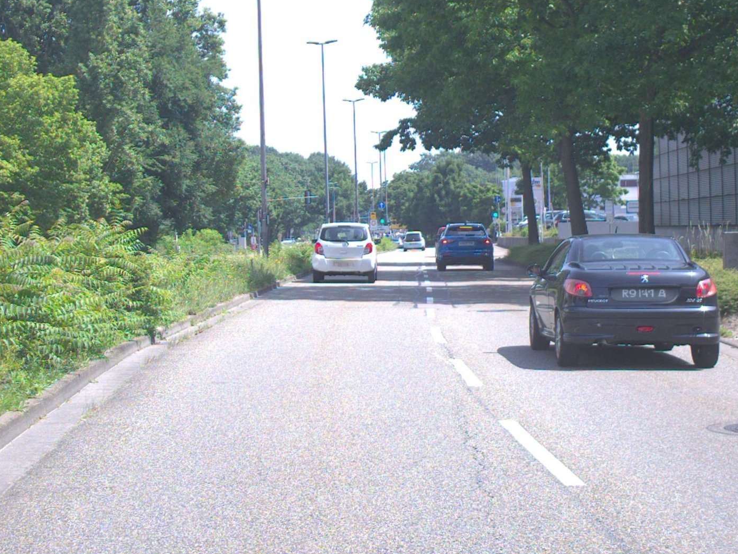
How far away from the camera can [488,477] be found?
36.1 ft

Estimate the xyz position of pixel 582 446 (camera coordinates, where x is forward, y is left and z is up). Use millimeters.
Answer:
(12514, -1471, -1155)

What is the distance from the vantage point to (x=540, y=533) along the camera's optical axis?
9.03 metres

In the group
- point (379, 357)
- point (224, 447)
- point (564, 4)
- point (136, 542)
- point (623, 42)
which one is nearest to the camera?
point (136, 542)

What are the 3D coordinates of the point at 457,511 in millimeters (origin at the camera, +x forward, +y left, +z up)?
(9651, -469, -1238)

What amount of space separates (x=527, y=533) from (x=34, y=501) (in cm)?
279

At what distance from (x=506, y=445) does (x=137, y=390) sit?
504cm

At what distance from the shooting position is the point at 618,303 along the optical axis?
57.6 feet

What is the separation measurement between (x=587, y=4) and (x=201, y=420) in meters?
28.7

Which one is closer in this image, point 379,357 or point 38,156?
point 379,357

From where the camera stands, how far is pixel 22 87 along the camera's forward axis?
78.3m

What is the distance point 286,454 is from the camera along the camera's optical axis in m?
12.0

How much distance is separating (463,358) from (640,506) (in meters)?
10.7

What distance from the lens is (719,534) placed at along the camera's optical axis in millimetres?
8982

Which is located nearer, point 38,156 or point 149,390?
point 149,390

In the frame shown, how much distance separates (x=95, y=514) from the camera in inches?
373

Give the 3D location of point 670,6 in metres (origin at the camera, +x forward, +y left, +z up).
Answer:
(34.63, -5.74, 5.12)

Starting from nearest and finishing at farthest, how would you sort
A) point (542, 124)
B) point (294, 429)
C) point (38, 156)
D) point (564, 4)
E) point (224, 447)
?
point (224, 447), point (294, 429), point (564, 4), point (542, 124), point (38, 156)

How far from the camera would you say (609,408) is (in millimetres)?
15126

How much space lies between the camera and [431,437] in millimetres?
13064

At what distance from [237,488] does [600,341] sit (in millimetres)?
7714

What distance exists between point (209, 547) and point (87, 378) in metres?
7.95

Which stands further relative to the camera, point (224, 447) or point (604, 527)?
point (224, 447)
